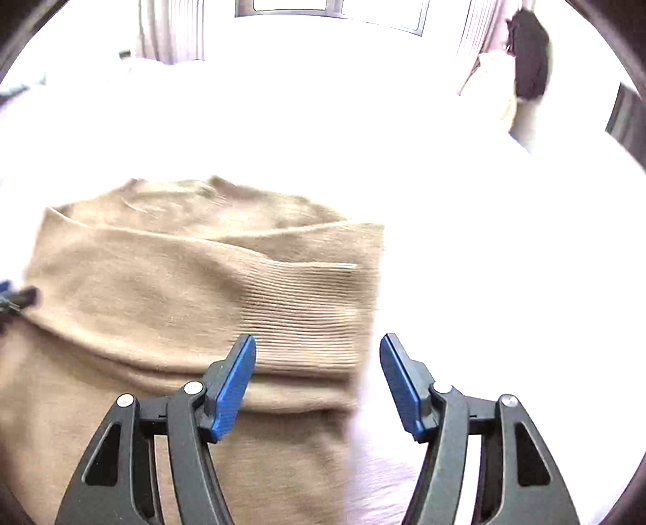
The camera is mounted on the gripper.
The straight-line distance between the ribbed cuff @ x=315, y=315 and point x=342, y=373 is 1.6 inches.
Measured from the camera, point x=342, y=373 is 5.2 inches away.
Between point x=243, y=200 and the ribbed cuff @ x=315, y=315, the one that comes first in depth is the ribbed cuff @ x=315, y=315.
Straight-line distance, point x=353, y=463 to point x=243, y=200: 8.8 inches.
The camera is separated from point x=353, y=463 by 4.3 inches.
